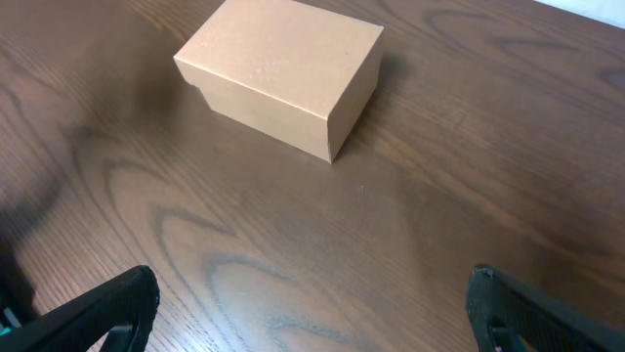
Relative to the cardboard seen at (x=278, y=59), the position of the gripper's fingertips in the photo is lower.
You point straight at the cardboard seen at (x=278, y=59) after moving 0.034 meters to the left and 0.043 meters up.
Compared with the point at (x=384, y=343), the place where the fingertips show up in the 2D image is higher.
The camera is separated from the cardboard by 0.333 meters.
